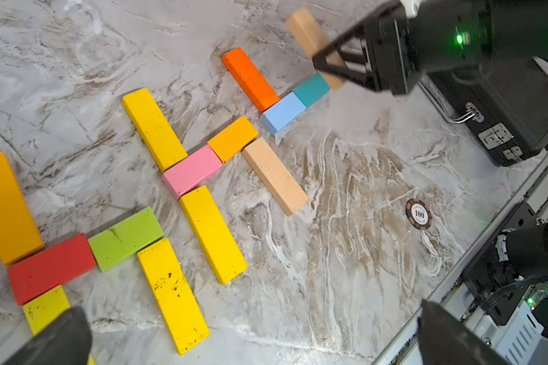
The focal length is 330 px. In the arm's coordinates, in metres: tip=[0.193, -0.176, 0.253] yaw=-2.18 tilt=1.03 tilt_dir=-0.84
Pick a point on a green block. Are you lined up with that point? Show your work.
Green block: pixel (138, 231)
Going straight down, the gripper lands at: (158, 333)
Gap right in the image ~ -0.030 m
Gap up in the image ~ 0.078 m
Image right, in the arm's axes = (cos(yaw), sin(yaw)) = (cos(-2.18), sin(-2.18)) = (-0.572, -0.820)
Image up, in the arm's axes = (-sin(yaw), cos(yaw)) = (0.820, -0.572)
Move = gap right * image right + gap up * image up = -0.030 * (-0.572, -0.820) + 0.078 * (0.820, -0.572) = (0.081, -0.020) m
Goal = tip + move = (0.193, -0.176) + (0.081, -0.020) = (0.274, -0.196) m
Length of the move = sqrt(0.081**2 + (-0.020)**2) = 0.083 m
Lined up (within 0.02 m)? 0.083 >= 0.02, so no
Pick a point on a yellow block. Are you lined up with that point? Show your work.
Yellow block: pixel (174, 295)
Going straight down, the gripper lands at: (158, 333)
Gap right in the image ~ 0.009 m
Gap up in the image ~ 0.028 m
Image right, in the arm's axes = (cos(yaw), sin(yaw)) = (cos(-2.18), sin(-2.18)) = (-0.572, -0.820)
Image up, in the arm's axes = (-sin(yaw), cos(yaw)) = (0.820, -0.572)
Move = gap right * image right + gap up * image up = 0.009 * (-0.572, -0.820) + 0.028 * (0.820, -0.572) = (0.018, -0.023) m
Goal = tip + move = (0.193, -0.176) + (0.018, -0.023) = (0.211, -0.199) m
Length of the move = sqrt(0.018**2 + (-0.023)**2) = 0.029 m
Lined up (within 0.02 m)? 0.029 >= 0.02, so no
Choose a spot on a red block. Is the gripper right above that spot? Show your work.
Red block: pixel (62, 262)
Going straight down, the gripper lands at: (158, 333)
Gap right in the image ~ -0.086 m
Gap up in the image ~ 0.048 m
Image right, in the arm's axes = (cos(yaw), sin(yaw)) = (cos(-2.18), sin(-2.18)) = (-0.572, -0.820)
Image up, in the arm's axes = (-sin(yaw), cos(yaw)) = (0.820, -0.572)
Move = gap right * image right + gap up * image up = -0.086 * (-0.572, -0.820) + 0.048 * (0.820, -0.572) = (0.089, 0.043) m
Goal = tip + move = (0.193, -0.176) + (0.089, 0.043) = (0.282, -0.133) m
Length of the move = sqrt(0.089**2 + 0.043**2) = 0.099 m
Lined up (within 0.02 m)? 0.099 >= 0.02, so no
